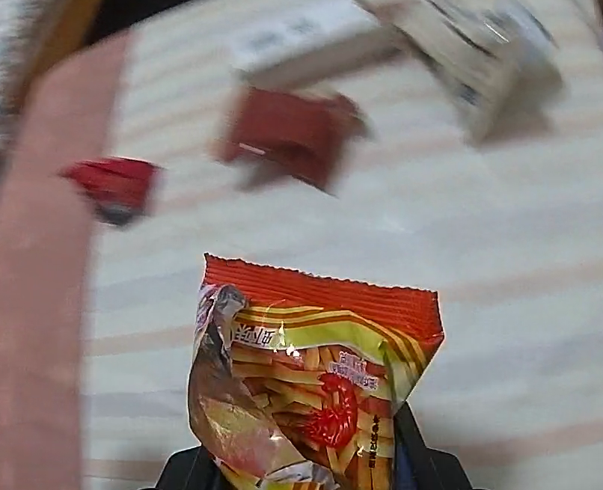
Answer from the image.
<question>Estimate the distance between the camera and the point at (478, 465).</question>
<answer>0.199m</answer>
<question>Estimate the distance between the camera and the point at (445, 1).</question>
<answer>0.323m</answer>
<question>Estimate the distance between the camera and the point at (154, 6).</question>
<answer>1.258m</answer>
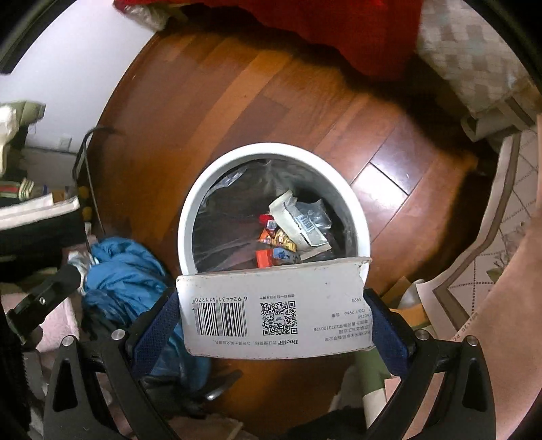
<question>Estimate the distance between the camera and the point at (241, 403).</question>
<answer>0.584m</answer>
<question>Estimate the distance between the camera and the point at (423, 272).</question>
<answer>0.380m</answer>
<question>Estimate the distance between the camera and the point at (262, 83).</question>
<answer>0.503m</answer>
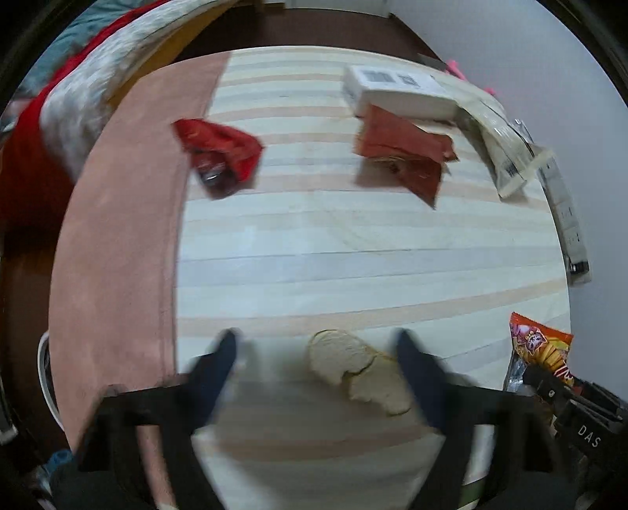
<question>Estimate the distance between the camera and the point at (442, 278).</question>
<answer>0.163m</answer>
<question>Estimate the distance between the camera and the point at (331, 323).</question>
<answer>0.150m</answer>
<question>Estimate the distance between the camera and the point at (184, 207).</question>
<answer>0.159m</answer>
